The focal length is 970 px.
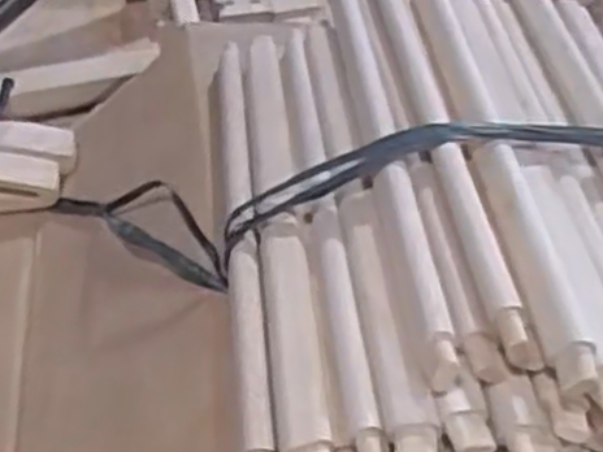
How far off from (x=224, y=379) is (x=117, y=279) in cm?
15.5

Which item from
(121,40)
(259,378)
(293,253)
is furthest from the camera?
(121,40)

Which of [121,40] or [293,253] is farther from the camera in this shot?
[121,40]

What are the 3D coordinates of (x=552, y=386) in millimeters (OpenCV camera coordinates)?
(134, 85, 524)

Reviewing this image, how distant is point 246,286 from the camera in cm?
60.5

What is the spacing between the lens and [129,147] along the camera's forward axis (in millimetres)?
796

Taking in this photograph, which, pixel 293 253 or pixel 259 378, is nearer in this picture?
pixel 259 378

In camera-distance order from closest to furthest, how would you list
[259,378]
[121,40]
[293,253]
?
[259,378] → [293,253] → [121,40]

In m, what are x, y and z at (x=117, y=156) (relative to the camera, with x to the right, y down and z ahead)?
(-0.150, -0.057, 0.793)

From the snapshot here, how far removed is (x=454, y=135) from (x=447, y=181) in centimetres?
3.6

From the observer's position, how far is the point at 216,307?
0.607 meters

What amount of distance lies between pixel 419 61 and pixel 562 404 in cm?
29.3

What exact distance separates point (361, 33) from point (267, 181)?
0.167m

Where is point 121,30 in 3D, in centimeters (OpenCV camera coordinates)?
(-18.6, -20.3, 99.8)

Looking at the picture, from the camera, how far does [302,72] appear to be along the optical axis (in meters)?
0.758

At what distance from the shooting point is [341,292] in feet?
1.893

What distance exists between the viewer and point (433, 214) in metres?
0.573

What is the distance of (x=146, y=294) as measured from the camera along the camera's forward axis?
65.8 cm

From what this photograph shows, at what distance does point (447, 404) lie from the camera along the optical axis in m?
0.502

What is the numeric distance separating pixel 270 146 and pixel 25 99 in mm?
292

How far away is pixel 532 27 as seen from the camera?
78.1 centimetres

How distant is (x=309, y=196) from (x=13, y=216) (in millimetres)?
285
